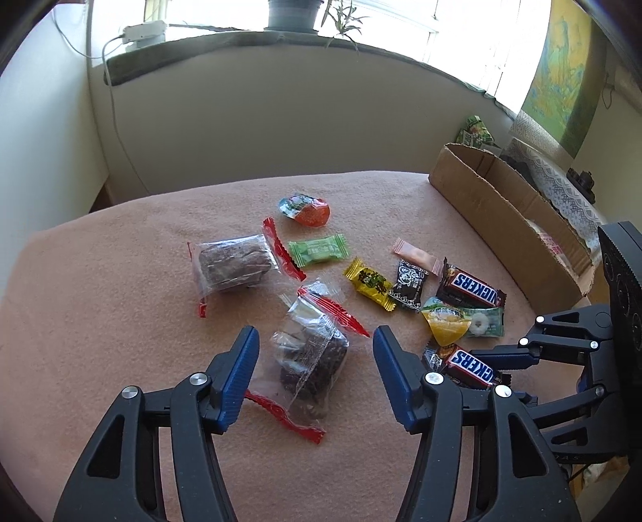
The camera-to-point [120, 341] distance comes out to thirteen centimetres.
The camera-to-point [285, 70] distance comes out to forty-five centimetres.
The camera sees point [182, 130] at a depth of forty-seven centimetres.
